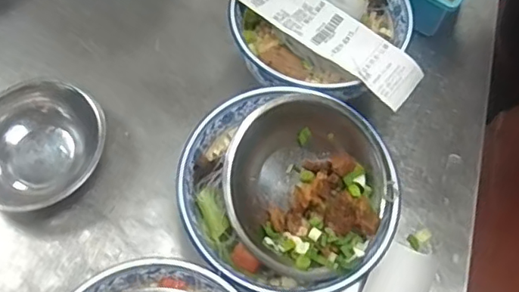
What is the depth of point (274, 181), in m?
0.406
